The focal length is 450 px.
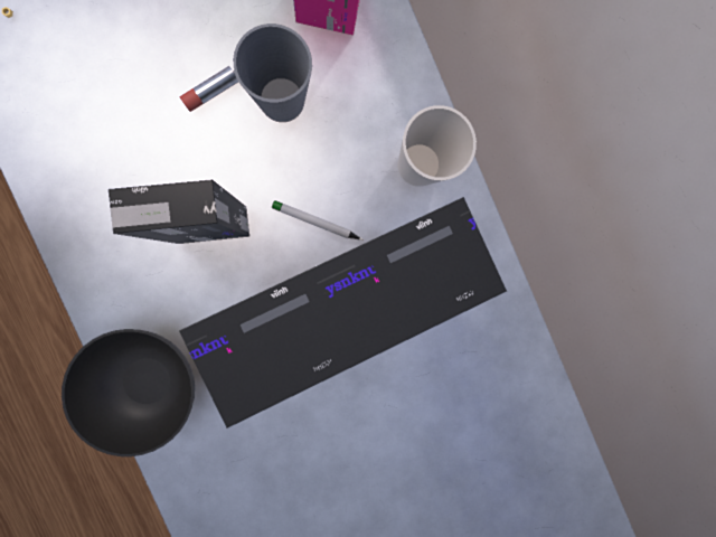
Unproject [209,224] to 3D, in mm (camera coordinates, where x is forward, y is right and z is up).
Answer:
(379, -125, 37)

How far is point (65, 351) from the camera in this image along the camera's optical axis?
1.299m

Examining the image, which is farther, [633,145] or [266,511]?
[266,511]

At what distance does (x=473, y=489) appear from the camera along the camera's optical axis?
572 mm

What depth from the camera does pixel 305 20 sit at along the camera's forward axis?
1.781ft

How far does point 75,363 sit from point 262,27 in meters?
0.405

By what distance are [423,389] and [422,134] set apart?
314 mm

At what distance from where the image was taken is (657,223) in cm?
51.4

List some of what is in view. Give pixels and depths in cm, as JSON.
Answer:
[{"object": "bowl", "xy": [128, 392], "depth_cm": 53.5}, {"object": "cup", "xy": [436, 145], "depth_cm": 54.7}, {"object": "box", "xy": [342, 312], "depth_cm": 25.7}]

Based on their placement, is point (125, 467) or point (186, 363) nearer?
point (186, 363)

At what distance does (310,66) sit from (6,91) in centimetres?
37.2

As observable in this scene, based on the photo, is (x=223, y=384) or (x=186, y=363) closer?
(x=223, y=384)

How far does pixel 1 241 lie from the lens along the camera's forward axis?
1.284 m

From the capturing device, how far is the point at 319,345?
25.6 centimetres

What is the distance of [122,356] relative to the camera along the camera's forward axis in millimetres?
530

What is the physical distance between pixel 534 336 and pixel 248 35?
48.3 centimetres

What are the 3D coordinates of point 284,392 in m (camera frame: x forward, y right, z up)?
(0.255, -0.042, -0.070)

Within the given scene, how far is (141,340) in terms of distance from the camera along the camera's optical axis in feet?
1.712
